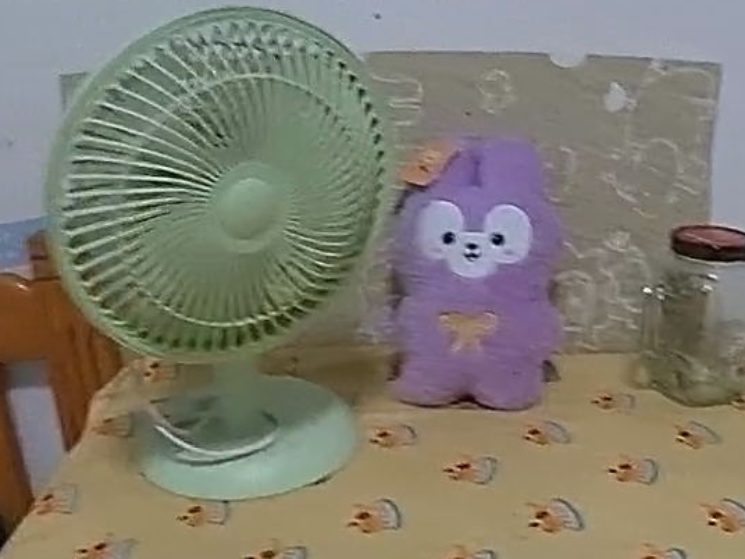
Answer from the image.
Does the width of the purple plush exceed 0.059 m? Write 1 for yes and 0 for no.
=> 1
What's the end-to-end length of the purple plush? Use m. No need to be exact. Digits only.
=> 0.22
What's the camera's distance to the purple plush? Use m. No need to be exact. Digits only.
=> 0.68
